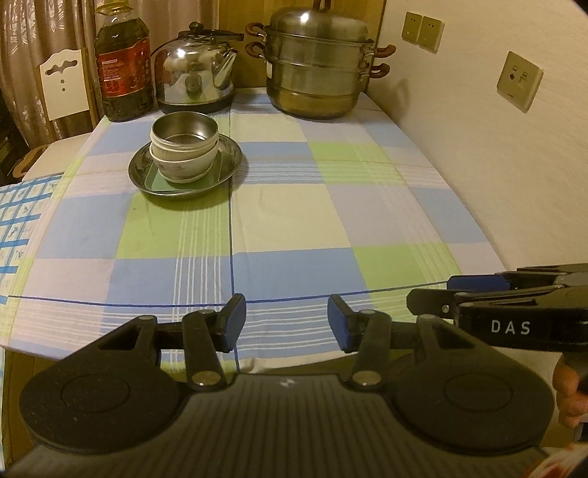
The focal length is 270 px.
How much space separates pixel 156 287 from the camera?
0.32 meters

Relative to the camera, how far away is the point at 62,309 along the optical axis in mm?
274

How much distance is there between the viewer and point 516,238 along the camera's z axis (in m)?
0.36

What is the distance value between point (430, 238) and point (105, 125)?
0.83 meters

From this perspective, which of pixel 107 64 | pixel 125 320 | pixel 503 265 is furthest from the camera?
pixel 107 64

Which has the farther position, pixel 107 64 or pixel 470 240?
pixel 107 64

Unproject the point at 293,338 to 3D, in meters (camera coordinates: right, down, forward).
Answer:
(0.008, 0.122, 0.299)

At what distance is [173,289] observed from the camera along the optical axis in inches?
12.89

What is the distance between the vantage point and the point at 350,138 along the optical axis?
61.5 cm

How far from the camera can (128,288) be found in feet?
1.04

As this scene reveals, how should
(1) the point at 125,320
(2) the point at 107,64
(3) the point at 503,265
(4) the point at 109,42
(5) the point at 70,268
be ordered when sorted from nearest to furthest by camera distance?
(1) the point at 125,320 → (5) the point at 70,268 → (3) the point at 503,265 → (4) the point at 109,42 → (2) the point at 107,64

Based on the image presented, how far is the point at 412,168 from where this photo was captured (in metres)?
0.56

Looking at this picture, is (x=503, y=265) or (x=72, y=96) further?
(x=72, y=96)

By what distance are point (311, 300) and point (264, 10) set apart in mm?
786

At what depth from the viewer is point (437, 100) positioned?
530 mm

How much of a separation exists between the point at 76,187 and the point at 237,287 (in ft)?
1.35

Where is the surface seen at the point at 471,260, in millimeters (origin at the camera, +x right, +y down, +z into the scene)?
(318, 49, 392)

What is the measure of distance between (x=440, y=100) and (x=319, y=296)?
538mm

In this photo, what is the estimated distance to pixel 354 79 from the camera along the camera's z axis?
0.59 m

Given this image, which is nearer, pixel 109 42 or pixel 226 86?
pixel 109 42

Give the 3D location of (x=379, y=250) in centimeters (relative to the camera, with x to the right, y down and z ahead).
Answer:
(13.9, 2.8, 39.4)

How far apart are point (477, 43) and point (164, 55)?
28.68 inches

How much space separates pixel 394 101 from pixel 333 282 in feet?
2.10
